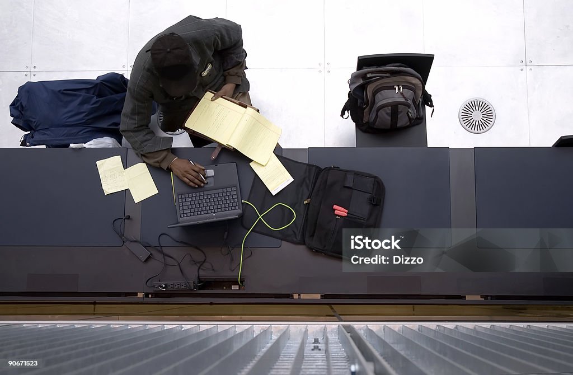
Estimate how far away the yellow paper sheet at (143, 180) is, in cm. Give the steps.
Edges: (132, 165), (147, 198)
True size ≈ 16.2 cm
Apparent size = √((147 − 132)² + (198 − 165)²) = 36 px
Focal length ≈ 390 px
Depth = focal length × true size / apparent size = 390 × 16.2 / 36 = 175.5 cm
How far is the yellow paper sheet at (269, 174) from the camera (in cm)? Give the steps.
Edges: (252, 161), (276, 193)
True size ≈ 18.1 cm
Apparent size = √((276 − 252)² + (193 − 161)²) = 40 px
Depth = focal length × true size / apparent size = 390 × 18.1 / 40 = 176.5 cm
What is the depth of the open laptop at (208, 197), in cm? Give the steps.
Edges: (173, 199), (240, 189)
True size ≈ 29.6 cm
Apparent size = √((240 − 173)² + (199 − 189)²) = 68 px
Depth = focal length × true size / apparent size = 390 × 29.6 / 68 = 169.8 cm
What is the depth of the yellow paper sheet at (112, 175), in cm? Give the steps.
Edges: (107, 158), (116, 192)
True size ≈ 16.0 cm
Apparent size = √((116 − 107)² + (192 − 158)²) = 35 px
Depth = focal length × true size / apparent size = 390 × 16.0 / 35 = 178.3 cm
